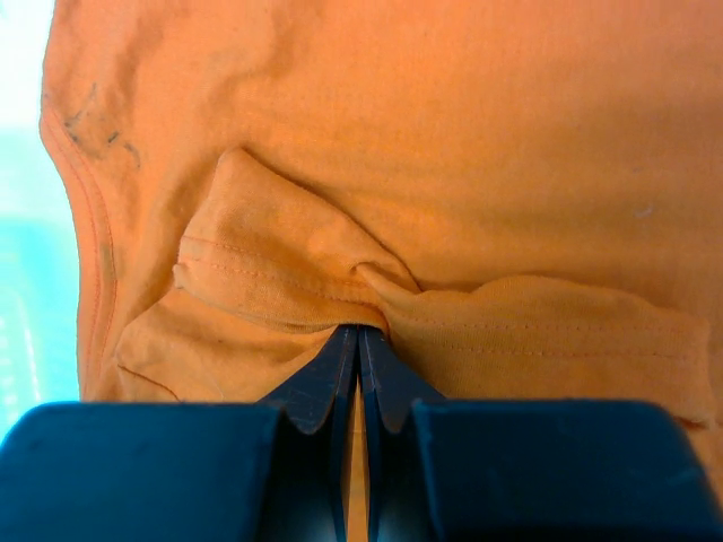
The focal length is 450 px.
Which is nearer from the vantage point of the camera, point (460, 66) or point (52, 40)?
point (460, 66)

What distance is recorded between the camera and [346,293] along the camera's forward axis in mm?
142

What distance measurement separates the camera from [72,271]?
0.228m

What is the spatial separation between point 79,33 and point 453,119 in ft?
0.557

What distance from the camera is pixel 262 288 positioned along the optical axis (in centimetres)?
14.2

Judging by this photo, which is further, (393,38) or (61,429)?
(393,38)

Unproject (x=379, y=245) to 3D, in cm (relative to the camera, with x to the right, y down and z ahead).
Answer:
(0.6, -0.8, 14.1)

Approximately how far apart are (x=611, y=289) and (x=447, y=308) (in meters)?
0.045

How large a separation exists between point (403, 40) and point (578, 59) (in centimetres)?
5.0

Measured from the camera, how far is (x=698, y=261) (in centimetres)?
11.7

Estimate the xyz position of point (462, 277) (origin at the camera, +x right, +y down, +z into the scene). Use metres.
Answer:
(0.031, 0.002, 0.134)

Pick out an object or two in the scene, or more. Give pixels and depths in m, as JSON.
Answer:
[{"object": "orange t-shirt", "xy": [452, 136], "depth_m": 0.131}]

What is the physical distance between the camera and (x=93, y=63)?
0.618ft

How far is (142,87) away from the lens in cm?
18.3

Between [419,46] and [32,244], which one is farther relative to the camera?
[32,244]

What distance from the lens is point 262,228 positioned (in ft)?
0.485

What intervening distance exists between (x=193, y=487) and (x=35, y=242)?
0.878 feet

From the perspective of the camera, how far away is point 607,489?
0.095 feet
